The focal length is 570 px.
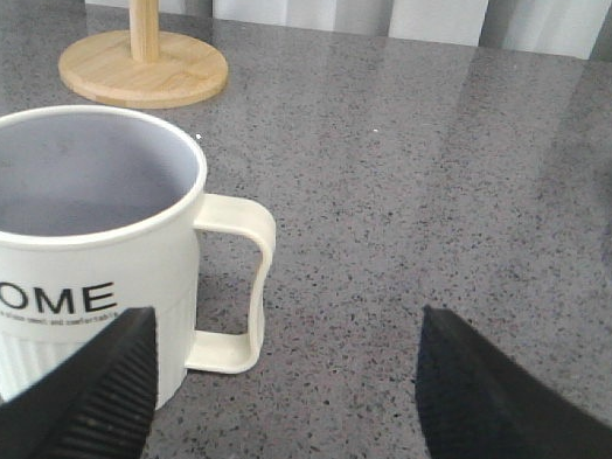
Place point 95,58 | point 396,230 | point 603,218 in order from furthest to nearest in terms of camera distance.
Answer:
point 95,58 → point 603,218 → point 396,230

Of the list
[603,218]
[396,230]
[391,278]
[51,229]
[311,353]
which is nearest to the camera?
[51,229]

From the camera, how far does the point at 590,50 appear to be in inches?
24.53

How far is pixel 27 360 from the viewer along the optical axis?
186 millimetres

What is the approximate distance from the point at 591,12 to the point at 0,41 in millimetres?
565

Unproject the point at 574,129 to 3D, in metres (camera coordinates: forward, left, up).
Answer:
(0.479, -0.219, 0.082)

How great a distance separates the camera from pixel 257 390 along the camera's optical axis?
0.243 metres

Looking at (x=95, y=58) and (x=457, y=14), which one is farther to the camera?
(x=457, y=14)

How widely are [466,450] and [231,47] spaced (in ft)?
1.635

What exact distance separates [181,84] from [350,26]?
0.250 meters

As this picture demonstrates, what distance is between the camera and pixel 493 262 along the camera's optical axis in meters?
0.330

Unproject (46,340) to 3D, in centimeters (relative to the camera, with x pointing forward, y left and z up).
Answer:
(17.8, 8.1, -3.4)

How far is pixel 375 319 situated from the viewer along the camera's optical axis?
28.3cm

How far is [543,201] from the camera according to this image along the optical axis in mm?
386

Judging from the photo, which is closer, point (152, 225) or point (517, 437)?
point (517, 437)

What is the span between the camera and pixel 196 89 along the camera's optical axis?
0.437m

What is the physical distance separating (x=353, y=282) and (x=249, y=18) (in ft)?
1.295

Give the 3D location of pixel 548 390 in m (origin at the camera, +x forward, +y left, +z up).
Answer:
(0.087, -0.035, -0.023)

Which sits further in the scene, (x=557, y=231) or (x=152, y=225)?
(x=557, y=231)

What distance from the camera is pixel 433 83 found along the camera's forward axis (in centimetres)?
52.0

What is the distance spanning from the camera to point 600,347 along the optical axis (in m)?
0.288

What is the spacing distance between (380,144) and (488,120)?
0.361ft

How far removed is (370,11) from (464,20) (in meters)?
0.096
